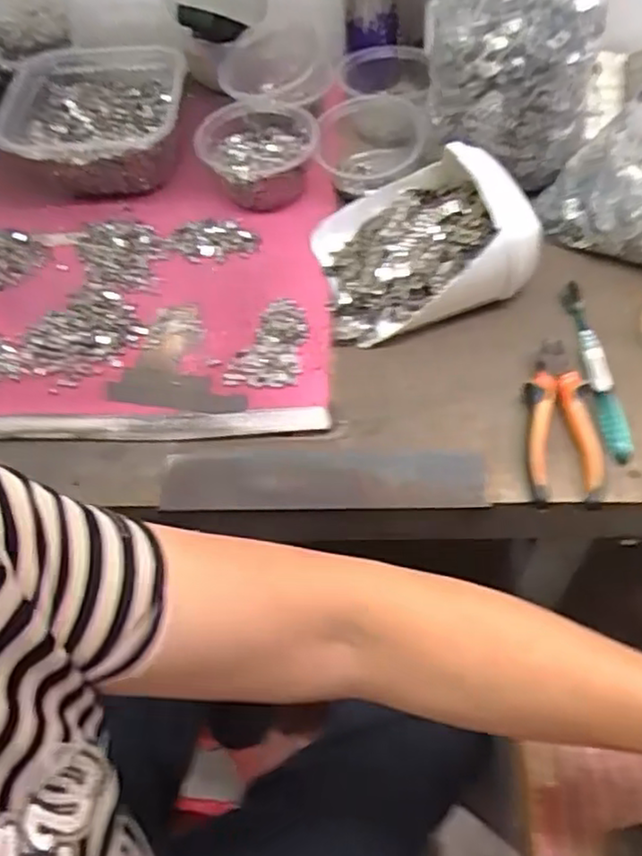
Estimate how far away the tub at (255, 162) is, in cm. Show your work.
Edges: (193, 144), (316, 144)
Real span parallel to the image plane ≈ 12.4 cm
Span in the image = 316 - 193 = 123 px
Focal length ≈ 690 px
Depth = focal length × real span / span in the image = 690 × 12.4 / 123 = 69.6 cm
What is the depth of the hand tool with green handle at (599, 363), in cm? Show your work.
Edges: (566, 284), (626, 465)
Real span parallel to the image plane ≈ 16.1 cm
Span in the image = √((626 - 566)² + (465 - 284)²) = 191 px
Depth = focal length × real span / span in the image = 690 × 16.1 / 191 = 58.2 cm
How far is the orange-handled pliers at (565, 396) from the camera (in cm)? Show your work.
Edges: (542, 344), (548, 499)
Real span parallel to the image plane ≈ 12.3 cm
Span in the image = √((548 - 542)² + (499 - 344)²) = 155 px
Depth = focal length × real span / span in the image = 690 × 12.3 / 155 = 54.8 cm
